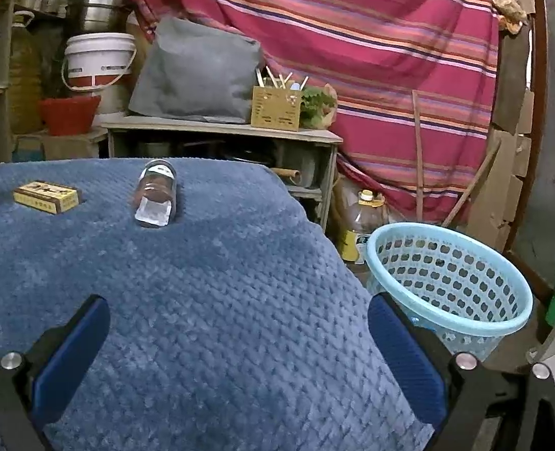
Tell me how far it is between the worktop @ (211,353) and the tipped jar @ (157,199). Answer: Approximately 9.3 inches
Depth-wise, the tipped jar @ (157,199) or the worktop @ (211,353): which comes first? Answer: The worktop
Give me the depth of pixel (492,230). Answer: Approximately 59.2 inches
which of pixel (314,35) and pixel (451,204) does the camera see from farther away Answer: Pixel (451,204)
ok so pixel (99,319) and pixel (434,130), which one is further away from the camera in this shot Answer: Pixel (434,130)
